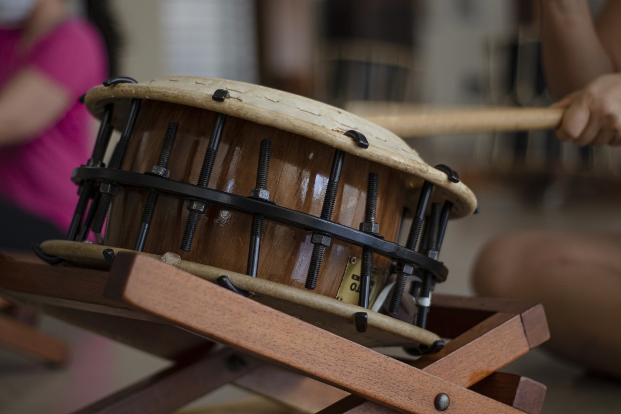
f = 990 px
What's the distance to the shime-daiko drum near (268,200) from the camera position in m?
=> It's about 0.800 m away.
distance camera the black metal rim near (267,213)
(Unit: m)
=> About 0.795 m from the camera.
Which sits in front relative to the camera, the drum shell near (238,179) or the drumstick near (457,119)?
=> The drum shell, by the look of it.
